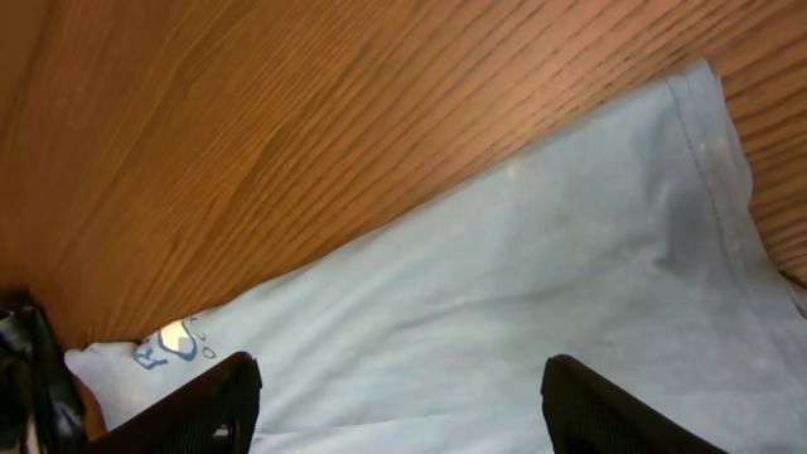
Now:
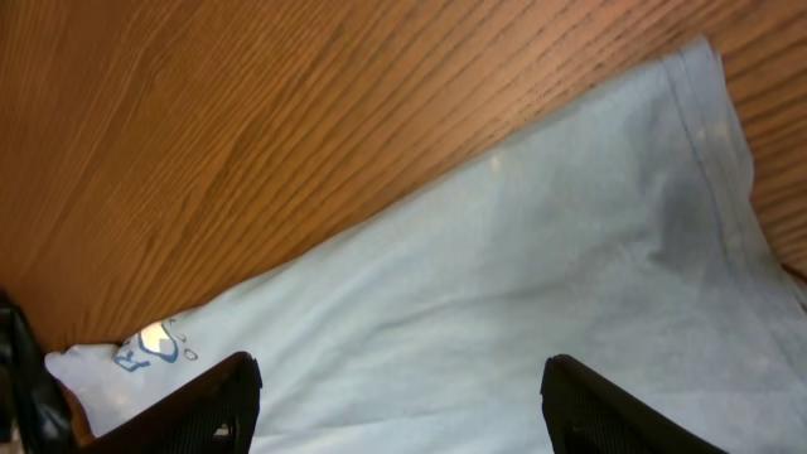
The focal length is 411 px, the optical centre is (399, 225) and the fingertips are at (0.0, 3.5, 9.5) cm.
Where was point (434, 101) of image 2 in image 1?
[454, 114]
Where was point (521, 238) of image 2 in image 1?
[533, 243]
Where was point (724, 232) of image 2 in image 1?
[724, 239]
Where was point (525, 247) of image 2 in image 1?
[537, 252]
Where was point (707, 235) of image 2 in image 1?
[708, 241]
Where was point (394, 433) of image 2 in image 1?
[404, 432]
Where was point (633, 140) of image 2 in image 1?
[640, 152]
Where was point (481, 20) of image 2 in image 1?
[500, 41]
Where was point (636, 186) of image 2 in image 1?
[642, 194]
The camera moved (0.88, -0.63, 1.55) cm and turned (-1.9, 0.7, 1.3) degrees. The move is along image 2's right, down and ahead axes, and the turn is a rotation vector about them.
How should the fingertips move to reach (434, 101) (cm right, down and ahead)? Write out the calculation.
Match in image 1: (454, 114)
Lens distortion: small
Corrected for the turn = (454, 114) rotated by (1.9, -0.7, -1.3) degrees = (447, 98)
Shift in x = 447 - 434 = 13 px
Pixels from centre = 447 - 399 = 48 px
Depth = (focal length * move right - pixels from centre * move ahead) / shift = (411 * 0.88 - 48 * 1.55) / 13 = (361.68 - 74.4) / 13 = 287.28 / 13 = 22.1 cm
Right of the camera = (x - centre x) * depth / focal length = (434 - 399) * 22.1 / 411 = 1.9 cm
Down from the camera = (y - centre y) * depth / focal length = (101 - 225) * 22.1 / 411 = -6.7 cm
Offset = (right, down, depth) - fingertips = (1.9, -6.7, 22.1) - (0.0, 3.5, 9.5) = (1.9, -10.2, 12.6) cm
Is that point where the fingertips would close? no
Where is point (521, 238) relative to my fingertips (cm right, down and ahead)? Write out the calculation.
Match in image 1: (533, 243)
Lens distortion: small
Corrected for the turn = (533, 243) rotated by (1.9, -0.7, -1.3) degrees = (528, 226)
Shift in y = 226 - 238 = -12 px
Pixels from centre = 226 - 225 = 1 px
Depth = (focal length * move down - pixels from centre * move ahead) / shift = (411 * (-0.63) - 1 * 1.55) / (-12) = (-258.93 - 1.55) / (-12) = -260.48 / (-12) = 21.7 cm
Right of the camera = (x - centre x) * depth / focal length = (521 - 399) * 21.7 / 411 = 6.4 cm
Down from the camera = (y - centre y) * depth / focal length = (238 - 225) * 21.7 / 411 = 0.7 cm
Offset = (right, down, depth) - fingertips = (6.4, 0.7, 21.7) - (0.0, 3.5, 9.5) = (6.4, -2.8, 12.2) cm
Is that point where the fingertips would close? no
